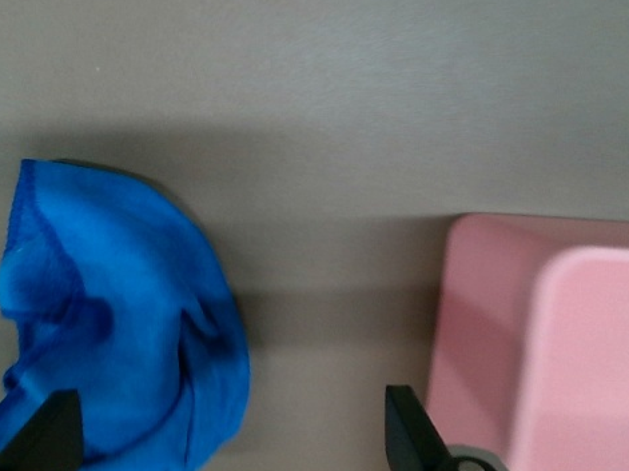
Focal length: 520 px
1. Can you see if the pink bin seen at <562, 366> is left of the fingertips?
nope
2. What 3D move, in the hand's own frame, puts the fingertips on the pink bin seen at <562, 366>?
right: 16.4 centimeters, then down: 3.3 centimeters, then forward: 9.5 centimeters
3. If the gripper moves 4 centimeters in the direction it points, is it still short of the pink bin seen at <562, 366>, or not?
yep
